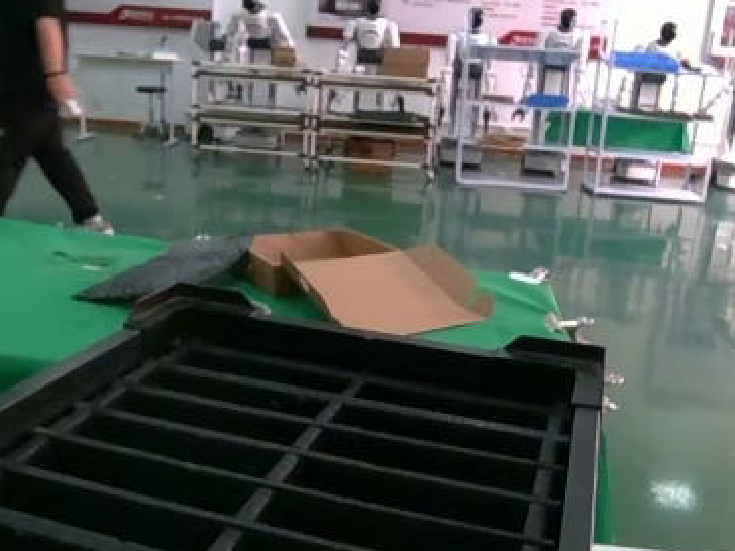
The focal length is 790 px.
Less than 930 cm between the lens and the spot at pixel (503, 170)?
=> yes
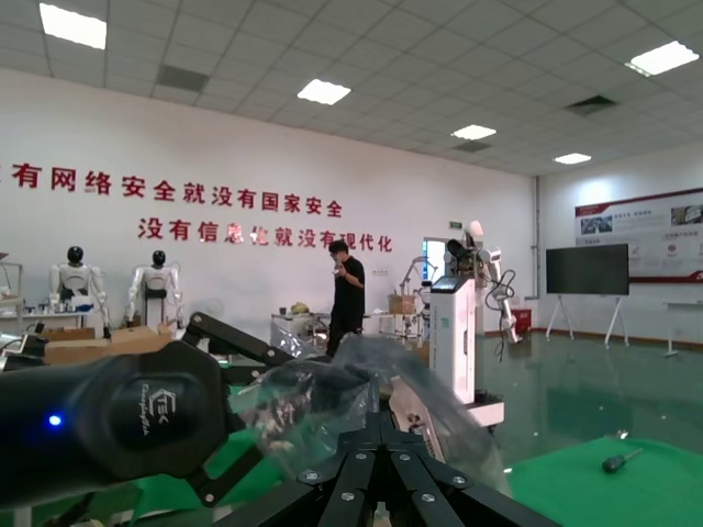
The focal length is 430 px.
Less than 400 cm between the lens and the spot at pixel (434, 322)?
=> yes
